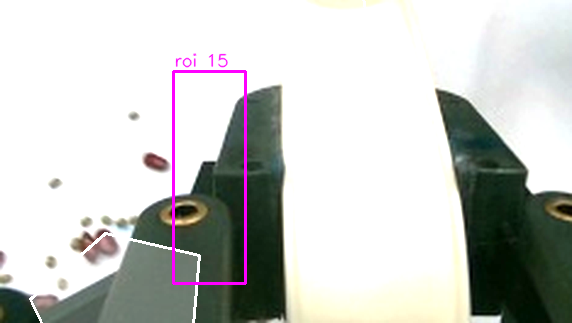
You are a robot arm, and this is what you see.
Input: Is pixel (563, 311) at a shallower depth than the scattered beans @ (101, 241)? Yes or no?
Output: yes
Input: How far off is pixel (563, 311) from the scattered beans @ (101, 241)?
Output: 0.219m
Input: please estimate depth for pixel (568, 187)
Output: 0.246m
